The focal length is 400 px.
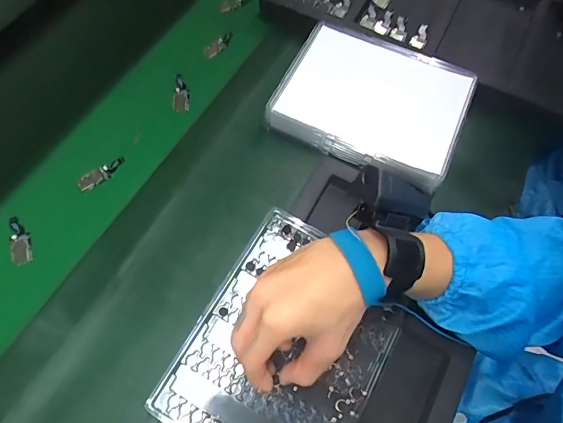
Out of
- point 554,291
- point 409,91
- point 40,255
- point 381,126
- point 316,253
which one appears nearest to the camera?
point 316,253

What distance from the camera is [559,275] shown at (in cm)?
34.5

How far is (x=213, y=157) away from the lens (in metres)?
0.490

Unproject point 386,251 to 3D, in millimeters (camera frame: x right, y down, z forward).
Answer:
(80, 31, 305)

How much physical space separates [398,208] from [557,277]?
15.6cm

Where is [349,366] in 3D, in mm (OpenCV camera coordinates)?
(63, 142, 369)

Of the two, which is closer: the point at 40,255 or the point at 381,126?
the point at 40,255

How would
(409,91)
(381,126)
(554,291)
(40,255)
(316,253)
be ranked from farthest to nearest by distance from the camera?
(381,126), (409,91), (40,255), (554,291), (316,253)

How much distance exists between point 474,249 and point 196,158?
0.316 metres

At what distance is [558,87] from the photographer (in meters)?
0.540

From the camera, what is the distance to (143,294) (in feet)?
1.391

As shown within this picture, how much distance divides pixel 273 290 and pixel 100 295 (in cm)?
22.3

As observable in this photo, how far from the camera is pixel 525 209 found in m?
0.754

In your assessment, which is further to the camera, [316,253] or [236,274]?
[236,274]

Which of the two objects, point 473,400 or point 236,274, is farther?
point 473,400

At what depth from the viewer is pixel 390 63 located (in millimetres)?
539

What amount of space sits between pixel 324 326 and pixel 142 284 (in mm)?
222

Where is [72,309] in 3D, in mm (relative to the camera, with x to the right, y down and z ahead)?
(-214, 100, 412)

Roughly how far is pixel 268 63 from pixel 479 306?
40.5 cm

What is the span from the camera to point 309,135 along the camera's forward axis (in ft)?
1.564

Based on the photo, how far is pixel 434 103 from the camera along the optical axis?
58.8 centimetres

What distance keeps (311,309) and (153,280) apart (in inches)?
8.35

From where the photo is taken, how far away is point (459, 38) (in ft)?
2.199
